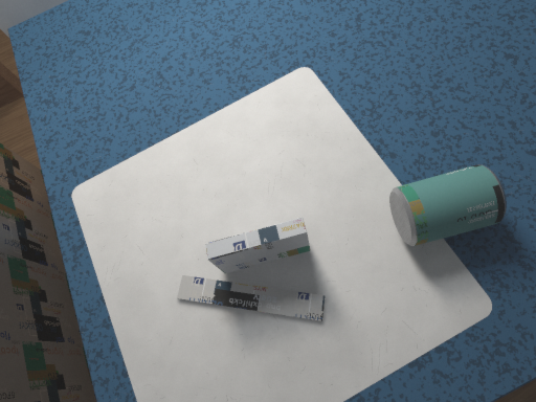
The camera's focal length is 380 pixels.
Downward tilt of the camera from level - 66 degrees
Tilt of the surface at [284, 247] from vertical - 0 degrees
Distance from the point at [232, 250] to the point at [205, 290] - 10 cm
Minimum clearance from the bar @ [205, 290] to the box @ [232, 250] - 1 cm
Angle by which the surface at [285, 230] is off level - 0 degrees
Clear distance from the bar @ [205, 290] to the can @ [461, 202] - 12 cm
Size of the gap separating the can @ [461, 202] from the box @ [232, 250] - 11 cm
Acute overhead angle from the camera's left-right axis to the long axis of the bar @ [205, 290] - 9 degrees
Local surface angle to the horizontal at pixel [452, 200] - 12 degrees
